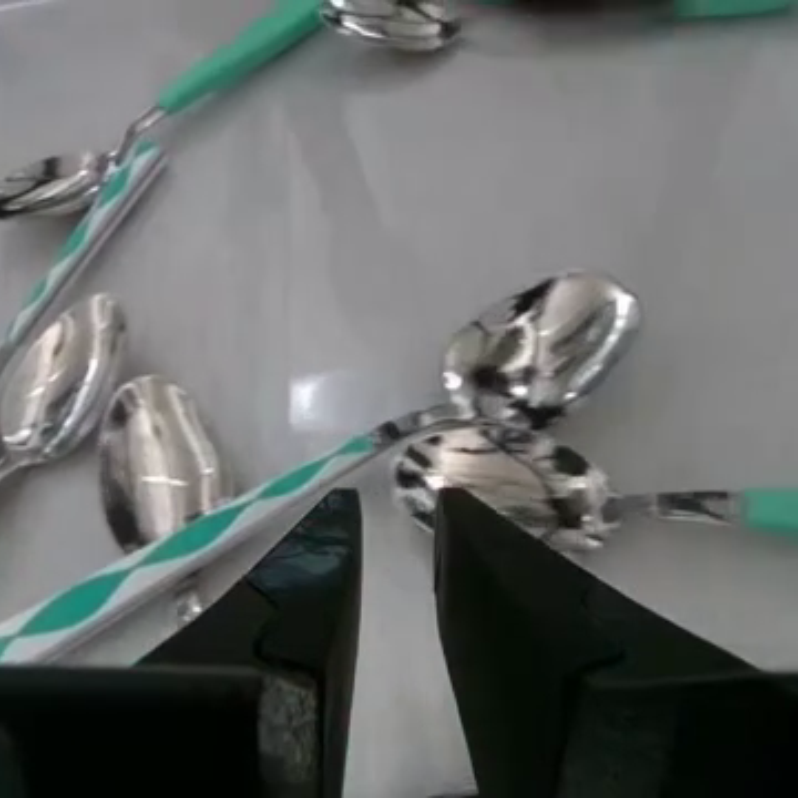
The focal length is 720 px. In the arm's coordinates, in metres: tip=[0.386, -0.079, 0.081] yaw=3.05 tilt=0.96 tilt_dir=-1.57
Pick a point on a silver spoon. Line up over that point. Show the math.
Silver spoon: at (165, 475)
Where the gripper would land: (411, 673)
Error right in the picture ~ -0.063 m
Error up in the picture ~ 0.050 m
Picture right, in the arm's axes = (cos(yaw), sin(yaw)) = (cos(3.05), sin(3.05)) = (-0.996, 0.091)
Picture up, in the arm's axes = (-sin(yaw), cos(yaw)) = (-0.091, -0.996)
Move = error right * picture right + error up * picture up = -0.063 * (-0.996, 0.091) + 0.050 * (-0.091, -0.996) = (0.058, -0.056) m
Goal = tip + move = (0.386, -0.079) + (0.058, -0.056) = (0.444, -0.135) m
Distance to move = sqrt(0.058**2 + (-0.056)**2) = 0.081 m
Lined up to begin with (within 0.02 m)? 0.081 >= 0.02, so no
